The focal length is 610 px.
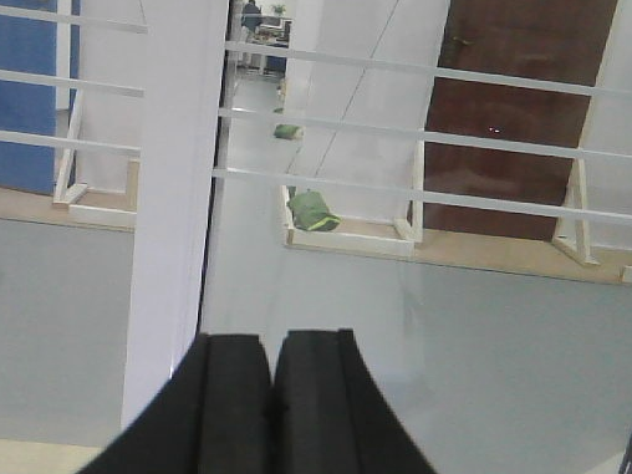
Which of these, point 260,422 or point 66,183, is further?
point 66,183

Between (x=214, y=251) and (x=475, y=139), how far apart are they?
308 millimetres

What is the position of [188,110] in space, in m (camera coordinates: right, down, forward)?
(-0.132, -0.131, 0.623)

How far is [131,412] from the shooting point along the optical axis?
0.735 metres

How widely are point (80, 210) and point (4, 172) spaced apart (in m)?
0.091

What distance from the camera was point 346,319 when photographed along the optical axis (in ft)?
2.410

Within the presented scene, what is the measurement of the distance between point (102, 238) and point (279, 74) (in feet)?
0.893

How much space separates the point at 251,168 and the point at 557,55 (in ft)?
1.114

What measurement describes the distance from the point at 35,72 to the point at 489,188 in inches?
19.89

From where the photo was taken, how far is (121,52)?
622mm

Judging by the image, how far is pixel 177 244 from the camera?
2.183ft

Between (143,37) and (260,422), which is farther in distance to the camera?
(143,37)

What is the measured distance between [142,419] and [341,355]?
33mm

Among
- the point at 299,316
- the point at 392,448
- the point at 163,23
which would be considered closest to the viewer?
the point at 392,448

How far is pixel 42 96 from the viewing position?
0.634m

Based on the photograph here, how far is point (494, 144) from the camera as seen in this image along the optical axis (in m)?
0.671

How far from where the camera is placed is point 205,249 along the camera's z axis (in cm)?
67.8

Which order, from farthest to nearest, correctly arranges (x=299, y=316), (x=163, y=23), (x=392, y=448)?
(x=299, y=316)
(x=163, y=23)
(x=392, y=448)

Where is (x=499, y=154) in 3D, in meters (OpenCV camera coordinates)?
(0.198, -0.090, 0.682)

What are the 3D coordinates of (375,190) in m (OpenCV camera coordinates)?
(0.065, -0.051, 0.681)

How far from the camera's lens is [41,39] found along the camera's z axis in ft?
2.020

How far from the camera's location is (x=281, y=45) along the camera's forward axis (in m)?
0.625

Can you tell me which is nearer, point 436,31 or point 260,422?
point 260,422
